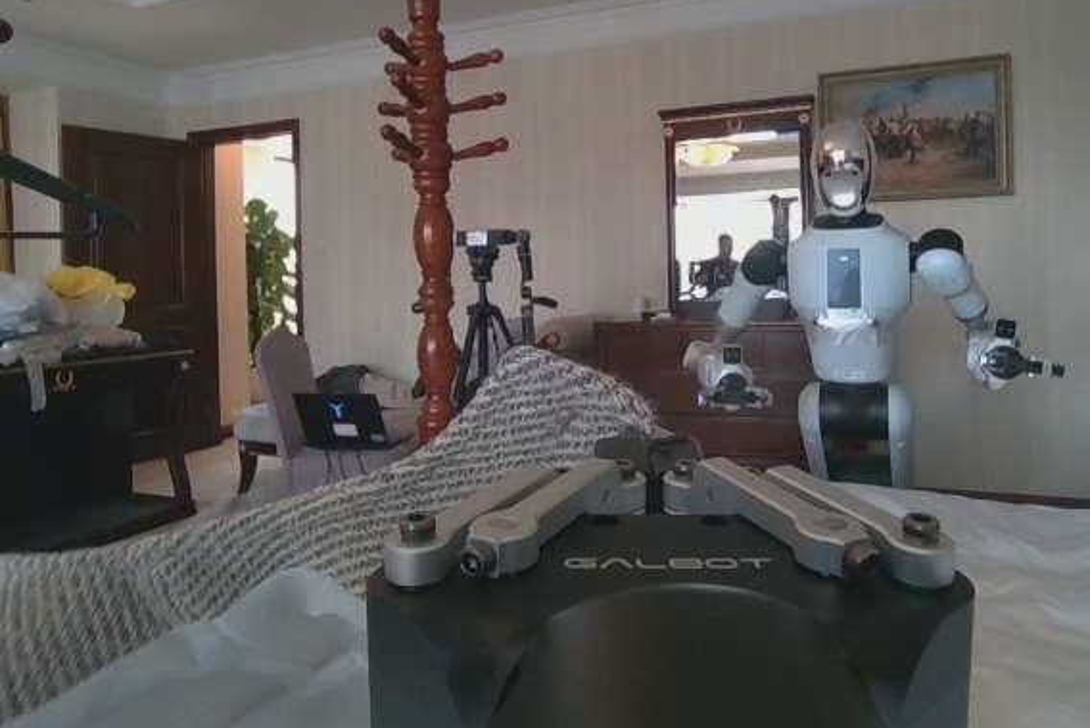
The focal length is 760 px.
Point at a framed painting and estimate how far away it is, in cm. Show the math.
Location: (935, 118)
Edge pixels: (913, 66), (922, 199)
Apparent size = √((922 − 913)² + (199 − 66)²) = 133 px
Real size ≈ 59.1 cm
Distance = focal length × real size / apparent size = 760 × 59.1 / 133 = 337.7 cm
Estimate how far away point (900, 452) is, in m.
1.877
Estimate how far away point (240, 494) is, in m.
3.787
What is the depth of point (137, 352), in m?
3.301
